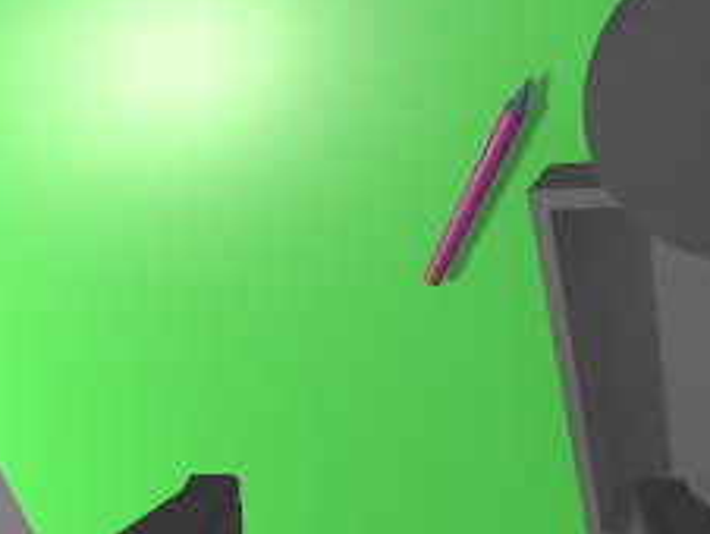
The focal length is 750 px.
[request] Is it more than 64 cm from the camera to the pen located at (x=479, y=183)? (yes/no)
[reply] No.
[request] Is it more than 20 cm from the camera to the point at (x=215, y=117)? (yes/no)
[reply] Yes.
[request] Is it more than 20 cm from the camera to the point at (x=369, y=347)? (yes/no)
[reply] Yes.
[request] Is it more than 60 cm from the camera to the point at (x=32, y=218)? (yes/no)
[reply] No.
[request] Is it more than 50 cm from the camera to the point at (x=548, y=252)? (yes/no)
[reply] No.
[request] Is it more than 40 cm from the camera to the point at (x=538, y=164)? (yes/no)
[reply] No.
